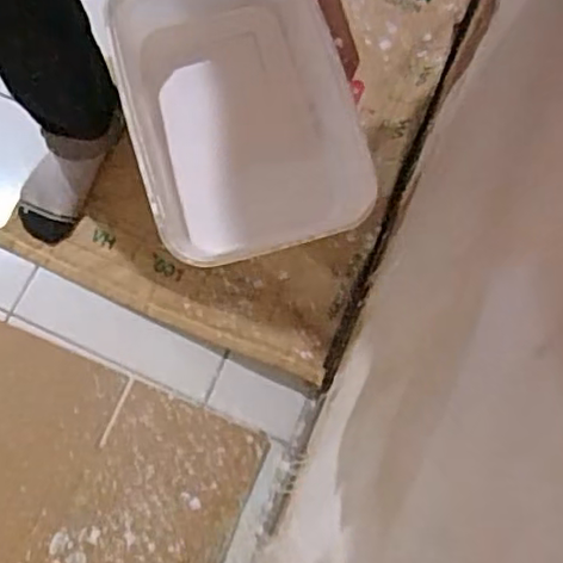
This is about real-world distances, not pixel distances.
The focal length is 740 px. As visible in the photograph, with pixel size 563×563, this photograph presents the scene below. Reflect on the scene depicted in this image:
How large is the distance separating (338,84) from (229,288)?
68.3cm

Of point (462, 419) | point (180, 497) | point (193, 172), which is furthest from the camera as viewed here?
point (180, 497)

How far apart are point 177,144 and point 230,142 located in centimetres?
3.2

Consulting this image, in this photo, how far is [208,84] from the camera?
441 mm

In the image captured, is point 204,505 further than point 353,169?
Yes

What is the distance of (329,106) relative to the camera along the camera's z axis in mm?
416

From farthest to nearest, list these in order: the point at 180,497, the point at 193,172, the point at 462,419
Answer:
the point at 180,497 → the point at 193,172 → the point at 462,419

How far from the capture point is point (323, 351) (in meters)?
1.02

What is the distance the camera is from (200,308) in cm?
104.4

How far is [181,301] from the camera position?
3.461ft

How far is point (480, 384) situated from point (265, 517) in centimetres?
68.6

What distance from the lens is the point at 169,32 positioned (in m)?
0.44

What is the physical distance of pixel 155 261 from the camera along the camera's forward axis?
1070mm

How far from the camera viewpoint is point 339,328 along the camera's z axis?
1055mm

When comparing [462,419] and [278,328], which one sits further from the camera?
[278,328]

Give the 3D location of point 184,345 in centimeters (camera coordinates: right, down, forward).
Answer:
(-14.0, 8.8, 105.5)

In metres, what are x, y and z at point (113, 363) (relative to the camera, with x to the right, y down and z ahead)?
(-0.235, 0.112, 1.032)

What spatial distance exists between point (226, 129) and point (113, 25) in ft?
0.29

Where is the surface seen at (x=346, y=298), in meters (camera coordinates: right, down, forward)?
(0.090, 0.022, 1.071)

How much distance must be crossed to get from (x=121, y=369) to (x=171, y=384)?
0.07 metres

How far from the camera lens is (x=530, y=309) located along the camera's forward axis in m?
0.36

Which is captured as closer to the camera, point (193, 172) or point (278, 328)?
point (193, 172)

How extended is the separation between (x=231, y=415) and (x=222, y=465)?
0.218 ft
